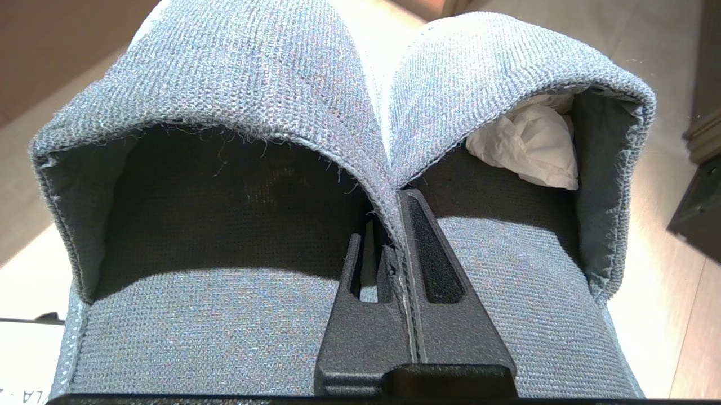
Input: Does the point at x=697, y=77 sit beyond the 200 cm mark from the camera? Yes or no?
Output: no
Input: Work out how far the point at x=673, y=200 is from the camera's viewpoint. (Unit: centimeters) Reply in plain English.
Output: The camera is separated from the point at x=673, y=200 by 82.9 cm.
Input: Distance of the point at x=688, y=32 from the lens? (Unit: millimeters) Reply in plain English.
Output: The distance between the lens and the point at x=688, y=32 is 1079 mm.
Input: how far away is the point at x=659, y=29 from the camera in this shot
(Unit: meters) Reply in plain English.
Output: From where the picture was taken, the point at x=659, y=29 is about 1.077 m away.
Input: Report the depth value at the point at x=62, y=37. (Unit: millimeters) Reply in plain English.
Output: The point at x=62, y=37 is at a depth of 878 mm.
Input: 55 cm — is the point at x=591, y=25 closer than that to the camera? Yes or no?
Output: no
